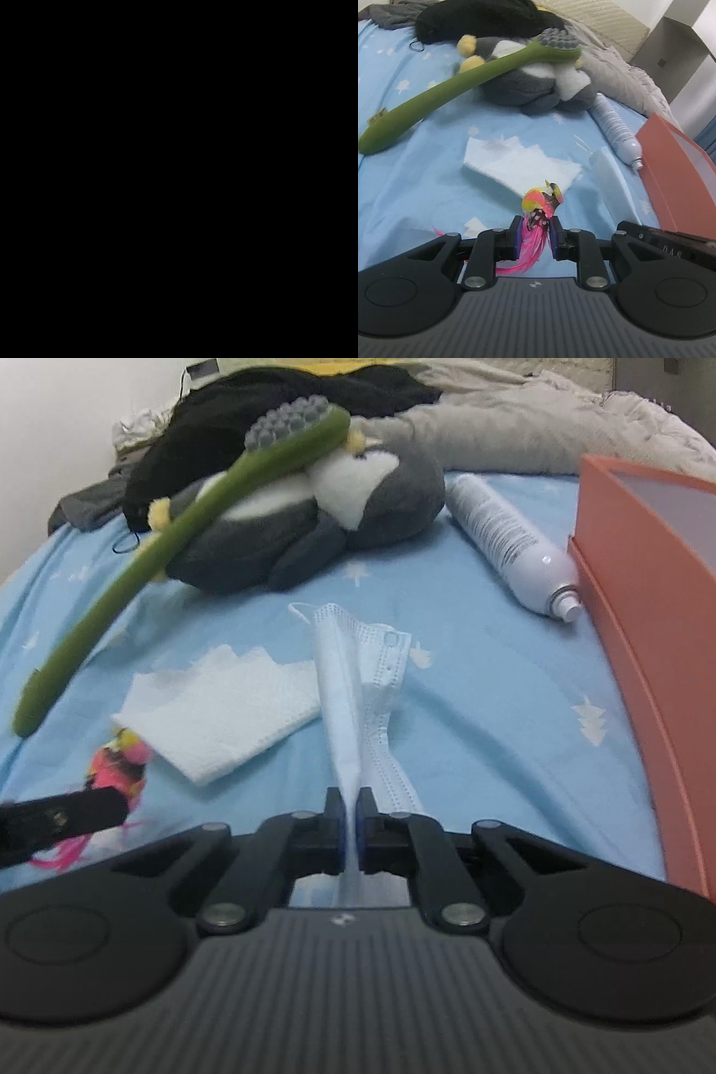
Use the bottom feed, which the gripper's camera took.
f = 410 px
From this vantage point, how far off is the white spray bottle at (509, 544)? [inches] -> 12 in
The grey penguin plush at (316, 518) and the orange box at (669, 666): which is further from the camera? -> the grey penguin plush
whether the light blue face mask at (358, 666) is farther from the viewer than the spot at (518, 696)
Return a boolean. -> false
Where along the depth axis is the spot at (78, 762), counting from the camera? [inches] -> 10 in
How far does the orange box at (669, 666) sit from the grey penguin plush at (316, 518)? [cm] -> 32 cm
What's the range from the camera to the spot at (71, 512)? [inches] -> 28 in
